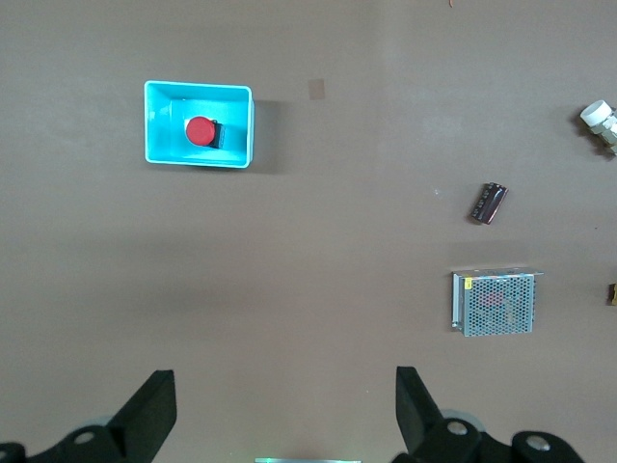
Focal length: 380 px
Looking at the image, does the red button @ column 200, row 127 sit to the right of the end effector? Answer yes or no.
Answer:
No
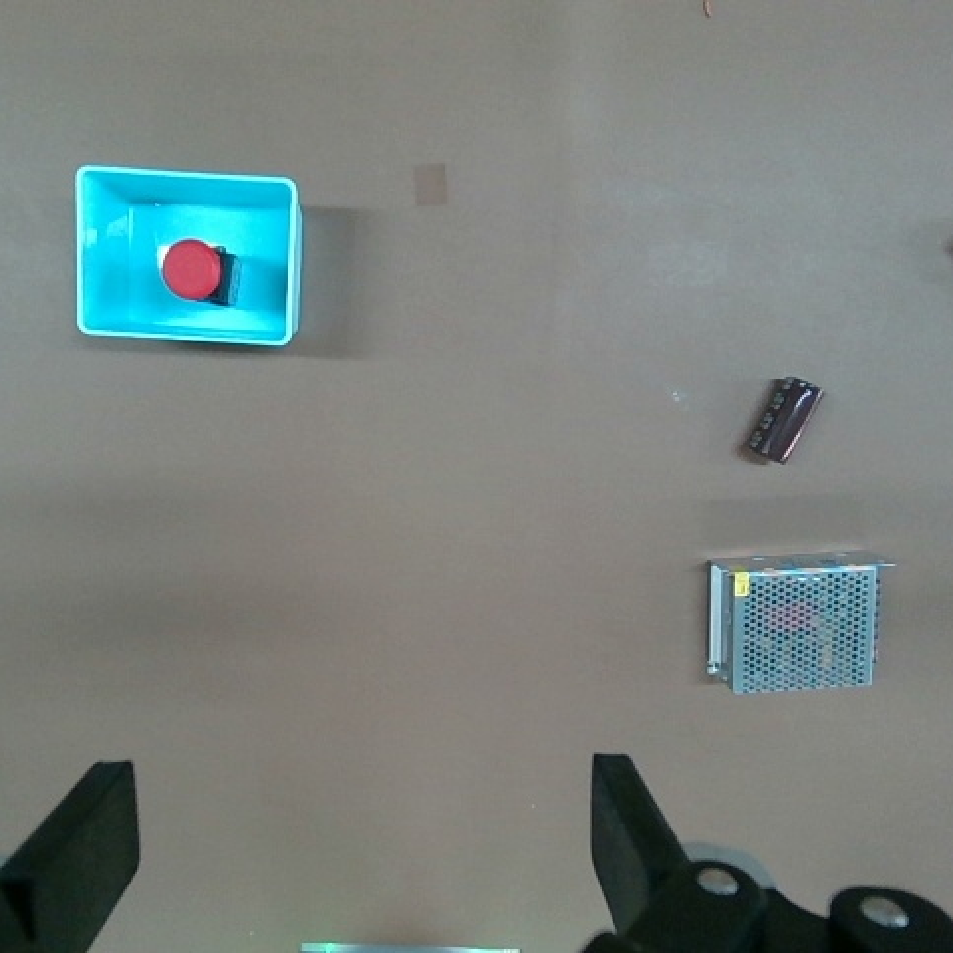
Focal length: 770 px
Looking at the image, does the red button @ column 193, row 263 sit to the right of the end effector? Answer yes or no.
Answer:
No
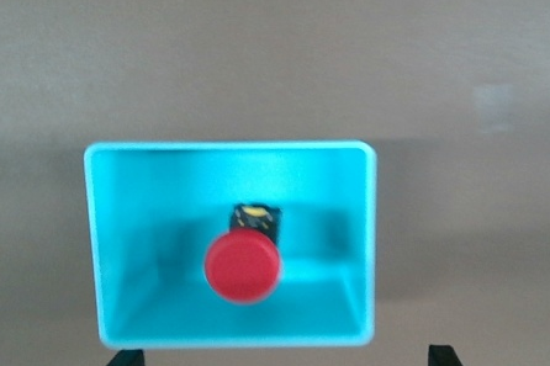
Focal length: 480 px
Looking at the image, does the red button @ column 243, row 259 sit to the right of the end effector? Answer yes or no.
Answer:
No
